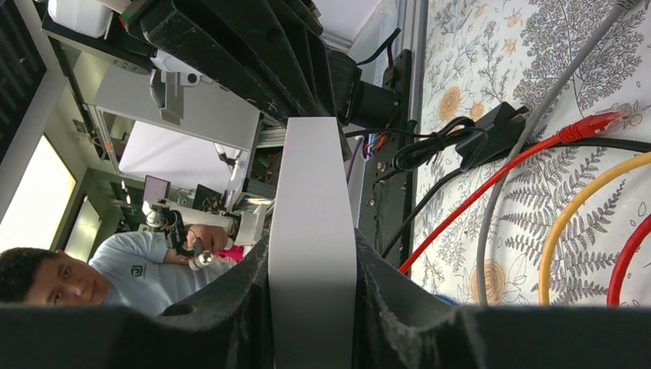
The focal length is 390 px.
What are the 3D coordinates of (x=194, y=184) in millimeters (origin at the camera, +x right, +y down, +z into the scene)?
(-1141, 0, 3330)

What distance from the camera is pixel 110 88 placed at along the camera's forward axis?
84.56 inches

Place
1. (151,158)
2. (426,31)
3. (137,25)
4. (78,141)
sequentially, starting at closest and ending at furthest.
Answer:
(137,25)
(426,31)
(151,158)
(78,141)

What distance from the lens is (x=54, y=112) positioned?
4.187 metres

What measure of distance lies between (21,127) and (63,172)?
768mm

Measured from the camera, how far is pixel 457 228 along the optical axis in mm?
383

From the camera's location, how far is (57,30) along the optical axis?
421mm

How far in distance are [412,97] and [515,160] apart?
23.9 centimetres

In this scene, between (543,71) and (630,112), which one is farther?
(543,71)

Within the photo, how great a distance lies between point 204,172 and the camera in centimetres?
330.1

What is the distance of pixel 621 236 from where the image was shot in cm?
23.9

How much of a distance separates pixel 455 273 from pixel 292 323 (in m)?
0.304

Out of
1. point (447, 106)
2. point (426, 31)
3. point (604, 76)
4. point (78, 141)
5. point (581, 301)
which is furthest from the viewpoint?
point (78, 141)

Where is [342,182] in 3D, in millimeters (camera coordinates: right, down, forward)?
(5, -1, 123)

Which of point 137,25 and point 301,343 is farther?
point 137,25

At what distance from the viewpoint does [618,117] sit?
10.03 inches

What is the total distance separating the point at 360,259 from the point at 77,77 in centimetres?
498.1

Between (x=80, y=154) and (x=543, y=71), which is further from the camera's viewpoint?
(x=80, y=154)

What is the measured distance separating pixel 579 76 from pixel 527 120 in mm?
50

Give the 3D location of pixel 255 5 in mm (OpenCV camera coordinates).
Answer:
(-32, -81, 175)

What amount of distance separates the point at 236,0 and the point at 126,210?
5.221m

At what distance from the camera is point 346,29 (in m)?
0.859

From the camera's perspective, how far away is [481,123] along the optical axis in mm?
348
